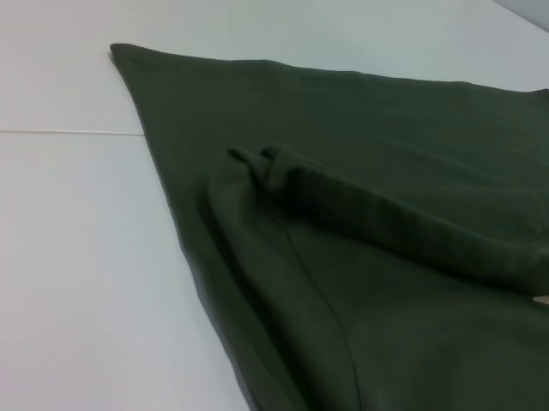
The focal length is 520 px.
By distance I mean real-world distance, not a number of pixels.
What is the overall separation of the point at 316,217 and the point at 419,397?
113 mm

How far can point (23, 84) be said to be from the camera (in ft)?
1.150

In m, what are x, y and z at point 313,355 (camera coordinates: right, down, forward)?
(0.019, 0.062, 0.219)

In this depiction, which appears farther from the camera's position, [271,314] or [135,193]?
[135,193]

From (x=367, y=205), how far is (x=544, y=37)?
800 millimetres

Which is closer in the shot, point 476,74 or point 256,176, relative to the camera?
point 256,176

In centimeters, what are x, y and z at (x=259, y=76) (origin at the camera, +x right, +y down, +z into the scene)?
(-0.8, -11.6, 45.6)

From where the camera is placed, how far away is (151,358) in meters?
0.211

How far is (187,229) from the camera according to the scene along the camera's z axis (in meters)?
0.274

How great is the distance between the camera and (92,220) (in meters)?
0.265

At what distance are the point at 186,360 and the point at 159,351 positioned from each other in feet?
0.038

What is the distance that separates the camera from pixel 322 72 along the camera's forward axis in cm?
50.4

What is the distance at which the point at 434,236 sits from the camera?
0.297 metres

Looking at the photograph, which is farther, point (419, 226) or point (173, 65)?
point (173, 65)

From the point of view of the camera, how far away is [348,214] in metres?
0.293

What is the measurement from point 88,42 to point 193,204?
216 millimetres

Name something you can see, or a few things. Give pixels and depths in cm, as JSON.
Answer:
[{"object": "shirt", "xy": [386, 258], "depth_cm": 29.8}]

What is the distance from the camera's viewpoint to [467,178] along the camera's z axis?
409mm
